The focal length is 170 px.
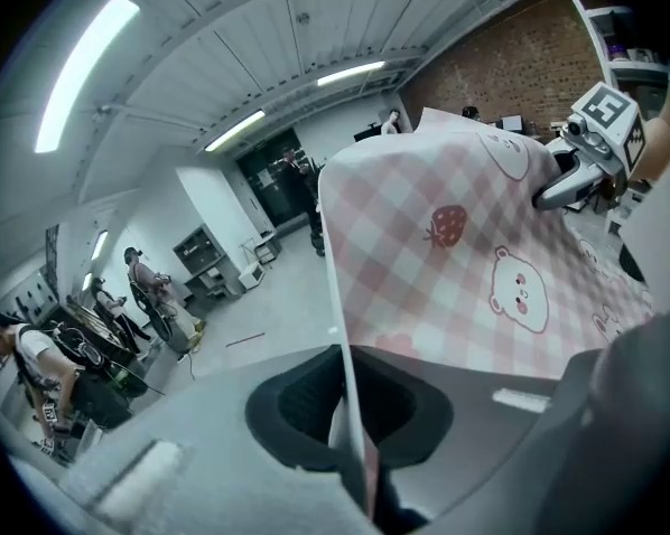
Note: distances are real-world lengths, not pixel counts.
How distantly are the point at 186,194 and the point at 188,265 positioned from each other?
47.95 inches

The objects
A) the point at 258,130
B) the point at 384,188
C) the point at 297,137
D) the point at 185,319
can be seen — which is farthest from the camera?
the point at 297,137

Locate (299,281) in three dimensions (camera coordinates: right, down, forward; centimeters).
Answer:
(-45.0, 17.9, 212.5)

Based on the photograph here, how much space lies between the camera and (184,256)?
2.373 m

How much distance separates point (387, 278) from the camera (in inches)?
5.32

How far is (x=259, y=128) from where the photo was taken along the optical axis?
2.946m

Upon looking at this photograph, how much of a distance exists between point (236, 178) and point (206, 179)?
134.8cm

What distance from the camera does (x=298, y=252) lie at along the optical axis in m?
3.002

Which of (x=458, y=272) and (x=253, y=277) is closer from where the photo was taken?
(x=458, y=272)

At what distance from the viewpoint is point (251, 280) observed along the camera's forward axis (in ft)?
8.325

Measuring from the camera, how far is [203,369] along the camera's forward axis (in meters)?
1.424

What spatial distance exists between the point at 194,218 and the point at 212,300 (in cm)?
150.2

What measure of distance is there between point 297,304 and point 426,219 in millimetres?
1725

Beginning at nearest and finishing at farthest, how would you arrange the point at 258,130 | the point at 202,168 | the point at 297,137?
1. the point at 202,168
2. the point at 258,130
3. the point at 297,137

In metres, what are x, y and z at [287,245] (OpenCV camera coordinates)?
(-1.067, -0.489, 3.692)

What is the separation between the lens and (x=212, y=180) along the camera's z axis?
8.867 ft

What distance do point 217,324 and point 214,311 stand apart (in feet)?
1.768

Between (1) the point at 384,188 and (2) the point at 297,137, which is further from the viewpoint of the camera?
(2) the point at 297,137

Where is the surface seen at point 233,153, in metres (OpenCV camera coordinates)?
(-2.537, -2.827, 3.369)

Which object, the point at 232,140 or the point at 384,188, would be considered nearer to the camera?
the point at 384,188

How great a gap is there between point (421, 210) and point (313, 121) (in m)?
5.075

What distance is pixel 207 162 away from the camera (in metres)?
2.672

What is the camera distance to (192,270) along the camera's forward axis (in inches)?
97.63
